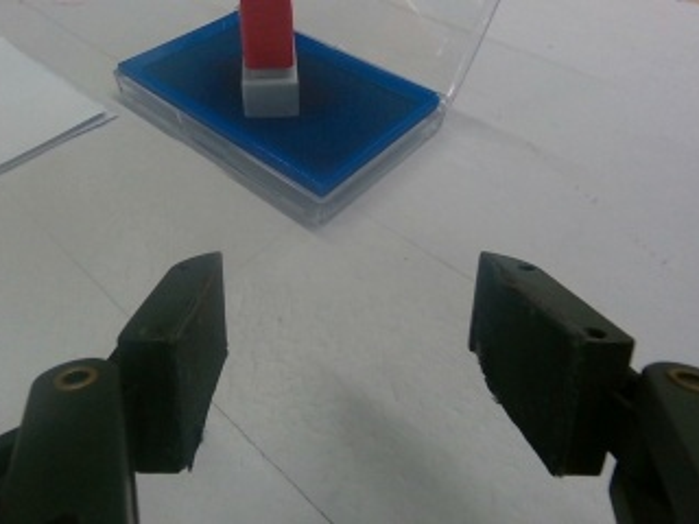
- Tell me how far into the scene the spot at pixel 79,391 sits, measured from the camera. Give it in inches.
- roughly 2.4in
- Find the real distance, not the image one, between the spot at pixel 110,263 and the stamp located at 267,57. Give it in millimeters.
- roughly 102mm
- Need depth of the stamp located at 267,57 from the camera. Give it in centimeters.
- roughly 19.0cm
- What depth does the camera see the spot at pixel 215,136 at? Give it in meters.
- roughly 0.198m
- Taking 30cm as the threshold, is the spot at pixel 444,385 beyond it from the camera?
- nope
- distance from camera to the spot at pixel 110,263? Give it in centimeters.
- roughly 16.6cm
